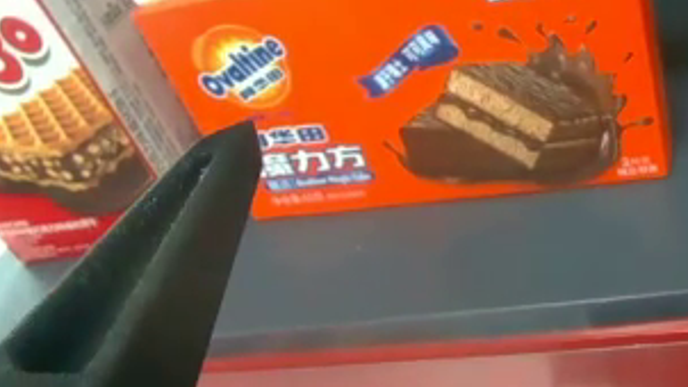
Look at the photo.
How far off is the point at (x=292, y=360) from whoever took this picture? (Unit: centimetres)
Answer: I'd say 26.3cm.
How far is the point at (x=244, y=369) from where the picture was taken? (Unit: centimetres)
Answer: It's 26.9cm away.
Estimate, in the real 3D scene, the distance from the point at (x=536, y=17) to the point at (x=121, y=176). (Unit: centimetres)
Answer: That's roughly 16.9cm.
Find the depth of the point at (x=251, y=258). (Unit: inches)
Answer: I'd estimate 12.0in.
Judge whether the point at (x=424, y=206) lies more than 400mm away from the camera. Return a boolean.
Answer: False
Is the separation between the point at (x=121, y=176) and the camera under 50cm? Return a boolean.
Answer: True
